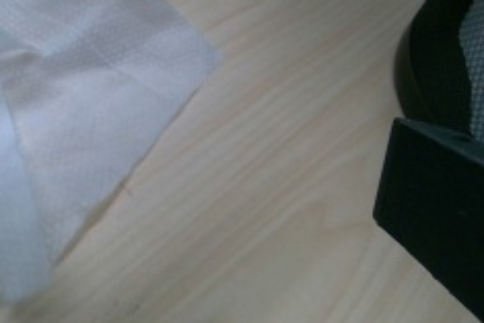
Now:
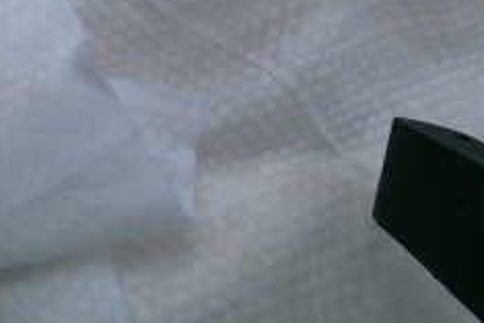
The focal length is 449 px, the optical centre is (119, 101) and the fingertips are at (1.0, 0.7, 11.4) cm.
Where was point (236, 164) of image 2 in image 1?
[63, 72]
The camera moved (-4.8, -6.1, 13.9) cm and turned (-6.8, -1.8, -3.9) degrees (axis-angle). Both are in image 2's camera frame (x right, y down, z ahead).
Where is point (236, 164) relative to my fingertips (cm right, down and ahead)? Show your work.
Same point in image 1: (63, 72)
Lens distortion: small
With the camera's turn undone = (63, 72) rotated by (6.8, 1.8, 3.9) degrees = (80, 15)
Disparity in x = 80 - 236 = -156 px
Pixels from centre = 80 - 119 = -39 px
Depth = (focal length * move right - pixels from centre * move ahead) / disparity = (449 * (-4.8) - (-39) * 13.9) / (-156) = (-2155.2 - (-542.1)) / (-156) = -1613.1 / (-156) = 10.3 cm
Right of the camera = (x - centre x) * depth / focal length = (236 - 119) * 10.3 / 449 = 2.7 cm
Down from the camera = (y - centre y) * depth / focal length = (164 - 101) * 10.3 / 449 = 1.4 cm
Offset = (right, down, depth) - fingertips = (2.7, 1.4, 10.3) - (1.0, 0.7, 11.4) = (1.7, 0.7, -1.1) cm
Between the fingers? yes
